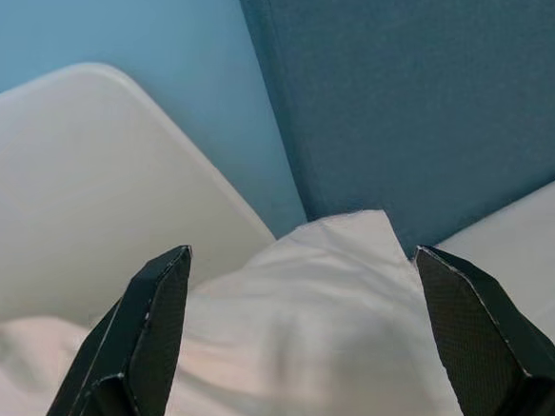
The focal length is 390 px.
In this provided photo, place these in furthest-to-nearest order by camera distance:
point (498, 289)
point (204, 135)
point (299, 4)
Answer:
point (204, 135) → point (299, 4) → point (498, 289)

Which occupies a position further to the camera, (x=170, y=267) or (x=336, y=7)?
(x=336, y=7)

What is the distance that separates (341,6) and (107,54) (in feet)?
0.854

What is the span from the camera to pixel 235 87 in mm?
485

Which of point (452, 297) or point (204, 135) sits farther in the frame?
point (204, 135)

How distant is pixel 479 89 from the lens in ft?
1.521

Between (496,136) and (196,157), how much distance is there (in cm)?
38.6

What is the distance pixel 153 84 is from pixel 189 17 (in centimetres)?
8.7

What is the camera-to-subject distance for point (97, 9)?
1.358 ft

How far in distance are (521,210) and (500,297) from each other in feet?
1.857

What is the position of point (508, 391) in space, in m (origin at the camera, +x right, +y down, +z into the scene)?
(0.042, 0.034, 0.071)

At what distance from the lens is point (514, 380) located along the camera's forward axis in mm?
69

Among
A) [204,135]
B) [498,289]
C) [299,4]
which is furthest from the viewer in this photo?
[204,135]

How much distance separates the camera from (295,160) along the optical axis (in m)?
0.450

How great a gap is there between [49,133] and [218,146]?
195mm

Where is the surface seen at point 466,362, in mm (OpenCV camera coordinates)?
(42, 34, 85)

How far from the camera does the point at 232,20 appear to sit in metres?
0.458

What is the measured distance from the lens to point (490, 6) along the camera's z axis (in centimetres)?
42.7

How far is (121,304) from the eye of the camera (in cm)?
7.7

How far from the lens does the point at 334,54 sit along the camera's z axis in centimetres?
40.4

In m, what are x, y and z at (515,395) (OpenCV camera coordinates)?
(0.042, 0.033, 0.069)

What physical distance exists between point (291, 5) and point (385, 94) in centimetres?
14.1

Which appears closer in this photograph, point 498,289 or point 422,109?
point 498,289
